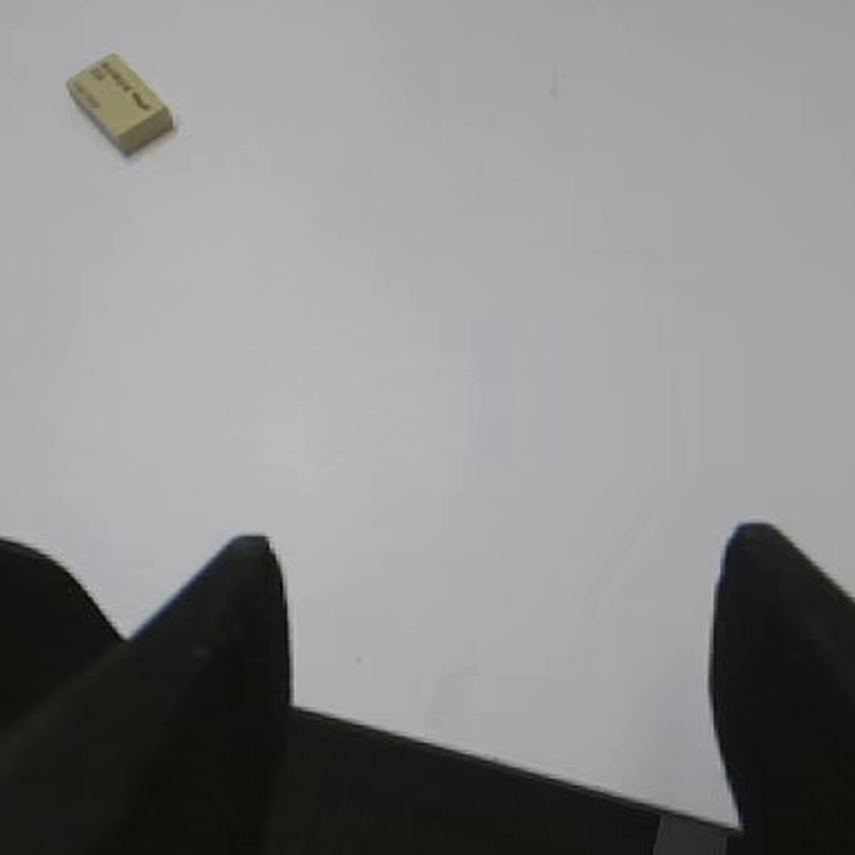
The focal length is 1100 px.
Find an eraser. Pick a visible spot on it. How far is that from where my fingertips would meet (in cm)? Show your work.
Where the fingertips would meet: at (507, 614), depth ≈ 12.1 cm
Eraser: at (113, 93), depth ≈ 38.0 cm
Ahead = object depth - fingertip depth = 38.0 - 12.1 = 25.9 cm
Right of the fingertips ≈ -13.8 cm
Down from the fingertips ≈ -12.5 cm
Total distance = √(ahead² + right² + down²) = √(25.9² + (-13.8)² + (-12.5)²) = 31.9 cm
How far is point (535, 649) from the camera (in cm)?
31.5
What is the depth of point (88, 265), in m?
0.363
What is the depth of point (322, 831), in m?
0.959
